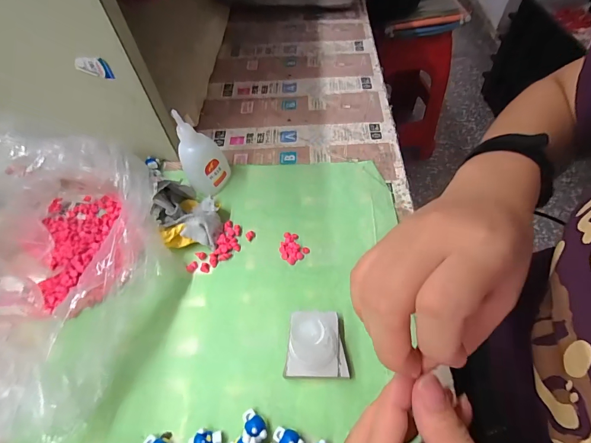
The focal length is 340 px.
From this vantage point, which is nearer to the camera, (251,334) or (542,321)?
(542,321)

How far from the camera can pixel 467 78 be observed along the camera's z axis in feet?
4.38

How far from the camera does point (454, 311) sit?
0.413ft

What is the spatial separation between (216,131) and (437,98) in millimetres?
874

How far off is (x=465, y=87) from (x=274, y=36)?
1080mm

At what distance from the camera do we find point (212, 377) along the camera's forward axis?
10.56 inches

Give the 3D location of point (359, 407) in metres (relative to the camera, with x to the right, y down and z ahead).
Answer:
(0.047, 0.136, 0.244)

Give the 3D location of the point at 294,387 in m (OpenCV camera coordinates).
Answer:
(0.000, 0.127, 0.258)

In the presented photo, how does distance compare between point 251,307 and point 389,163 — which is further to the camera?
point 389,163

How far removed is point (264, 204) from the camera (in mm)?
358

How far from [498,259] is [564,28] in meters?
1.26

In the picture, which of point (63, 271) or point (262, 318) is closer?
point (262, 318)

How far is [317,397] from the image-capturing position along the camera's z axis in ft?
0.83

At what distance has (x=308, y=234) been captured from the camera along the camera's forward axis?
0.33 metres

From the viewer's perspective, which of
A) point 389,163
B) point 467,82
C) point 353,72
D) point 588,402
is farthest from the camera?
point 467,82

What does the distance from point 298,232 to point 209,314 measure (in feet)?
0.36

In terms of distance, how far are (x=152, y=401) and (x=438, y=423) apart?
0.688 feet

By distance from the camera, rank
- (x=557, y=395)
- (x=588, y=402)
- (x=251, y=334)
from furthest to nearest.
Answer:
(x=251, y=334) > (x=557, y=395) > (x=588, y=402)

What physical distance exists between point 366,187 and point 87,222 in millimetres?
288

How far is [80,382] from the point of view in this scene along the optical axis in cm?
25.2

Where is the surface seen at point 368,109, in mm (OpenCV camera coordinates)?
(92, -141, 419)

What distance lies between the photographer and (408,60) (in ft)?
3.04

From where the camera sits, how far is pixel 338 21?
1.755ft
